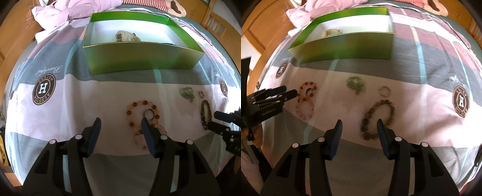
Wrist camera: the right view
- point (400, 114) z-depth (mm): 150
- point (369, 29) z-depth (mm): 245
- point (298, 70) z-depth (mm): 233
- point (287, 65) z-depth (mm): 264
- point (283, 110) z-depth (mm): 193
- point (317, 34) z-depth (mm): 277
